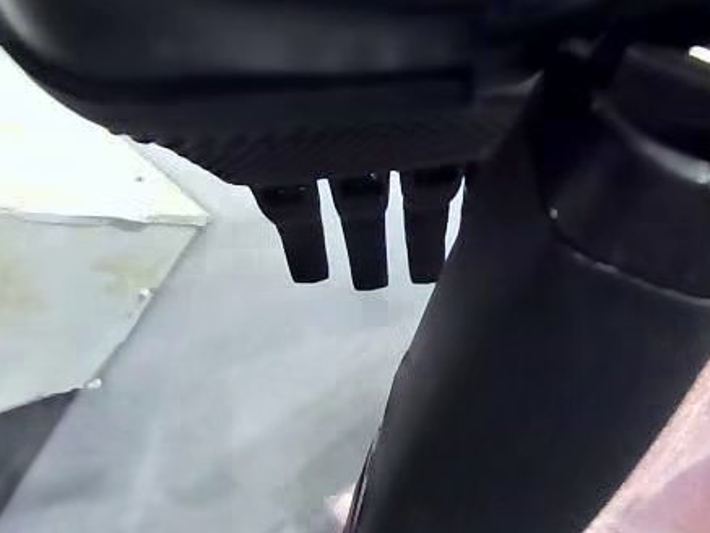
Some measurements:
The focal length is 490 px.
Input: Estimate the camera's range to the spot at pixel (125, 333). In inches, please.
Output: 14.6 inches
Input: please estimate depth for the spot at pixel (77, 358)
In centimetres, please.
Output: 34.8 centimetres
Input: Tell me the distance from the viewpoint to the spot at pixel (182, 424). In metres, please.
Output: 0.365 metres
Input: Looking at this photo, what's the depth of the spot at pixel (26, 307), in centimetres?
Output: 27.3 centimetres
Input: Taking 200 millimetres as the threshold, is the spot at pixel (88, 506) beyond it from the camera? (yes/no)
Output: Yes
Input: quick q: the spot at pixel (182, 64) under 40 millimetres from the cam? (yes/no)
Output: No
